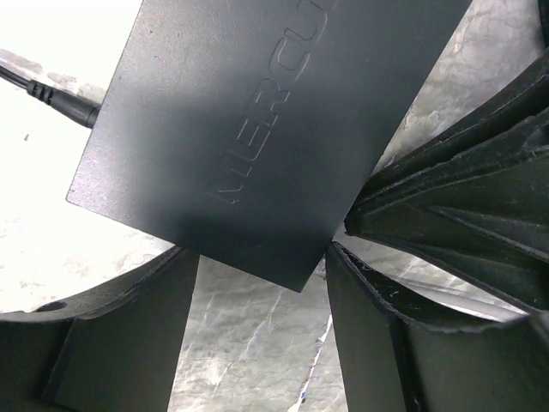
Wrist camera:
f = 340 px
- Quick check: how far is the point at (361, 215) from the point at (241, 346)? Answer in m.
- Roughly 0.098 m
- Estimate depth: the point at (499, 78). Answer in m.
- Roughly 0.157 m
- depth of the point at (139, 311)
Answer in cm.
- Roughly 8.6 cm
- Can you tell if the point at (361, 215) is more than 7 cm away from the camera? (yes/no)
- Yes
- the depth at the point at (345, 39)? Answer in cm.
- Roughly 11.7 cm
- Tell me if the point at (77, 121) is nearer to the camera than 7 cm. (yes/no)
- No
